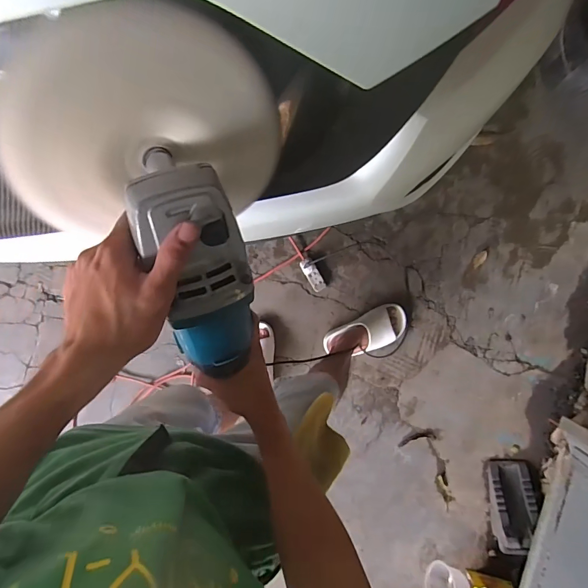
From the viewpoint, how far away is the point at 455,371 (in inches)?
46.03

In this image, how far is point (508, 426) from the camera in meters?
1.153

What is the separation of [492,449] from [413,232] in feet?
2.349

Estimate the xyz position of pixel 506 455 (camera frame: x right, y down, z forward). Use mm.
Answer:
(649, 496, 1153)

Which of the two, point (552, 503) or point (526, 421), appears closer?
point (552, 503)

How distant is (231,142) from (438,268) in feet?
3.165

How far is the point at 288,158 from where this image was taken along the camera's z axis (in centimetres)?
37.9

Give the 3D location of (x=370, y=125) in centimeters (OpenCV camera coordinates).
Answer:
(7.2, -15.9, 35.4)

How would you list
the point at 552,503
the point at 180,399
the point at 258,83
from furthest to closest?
the point at 552,503
the point at 180,399
the point at 258,83

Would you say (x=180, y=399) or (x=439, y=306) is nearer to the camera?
(x=180, y=399)

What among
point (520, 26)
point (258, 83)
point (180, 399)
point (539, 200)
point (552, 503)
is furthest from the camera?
point (539, 200)

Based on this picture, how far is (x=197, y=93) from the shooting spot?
0.306 metres

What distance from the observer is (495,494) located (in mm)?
1129

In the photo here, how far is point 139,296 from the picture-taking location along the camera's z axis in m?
0.275

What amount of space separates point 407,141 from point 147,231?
42.7 centimetres

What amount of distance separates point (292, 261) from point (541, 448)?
955 millimetres

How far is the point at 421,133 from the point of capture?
53.9 cm

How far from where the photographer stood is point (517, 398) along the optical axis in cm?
114.8

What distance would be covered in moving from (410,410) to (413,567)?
482 mm

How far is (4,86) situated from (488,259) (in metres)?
1.198

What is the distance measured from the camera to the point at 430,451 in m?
1.170

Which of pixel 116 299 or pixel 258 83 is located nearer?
pixel 116 299

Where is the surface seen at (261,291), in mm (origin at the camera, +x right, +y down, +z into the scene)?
(-105, -9, 1218)
